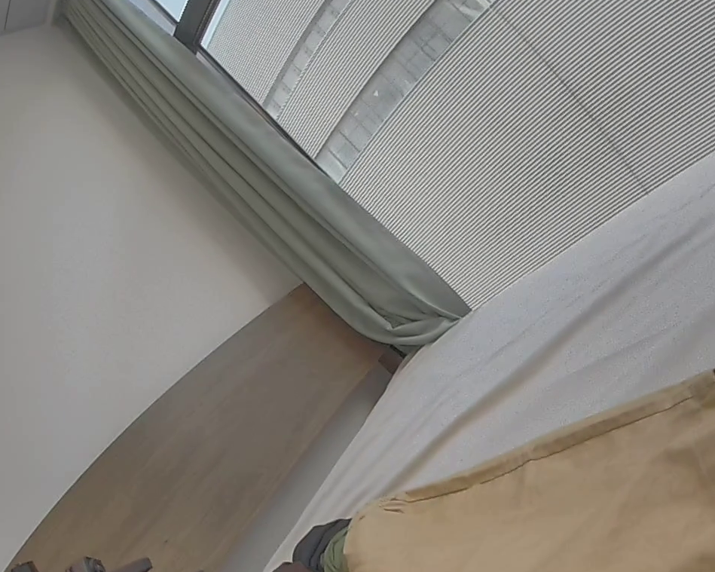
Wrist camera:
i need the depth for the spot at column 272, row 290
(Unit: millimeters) 1458 millimeters
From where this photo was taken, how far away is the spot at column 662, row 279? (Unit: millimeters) 406 millimeters
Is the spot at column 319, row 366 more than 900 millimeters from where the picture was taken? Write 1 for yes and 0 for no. 1
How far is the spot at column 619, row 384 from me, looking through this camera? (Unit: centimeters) 31.2 centimeters
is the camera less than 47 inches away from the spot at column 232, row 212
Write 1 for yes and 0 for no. 0
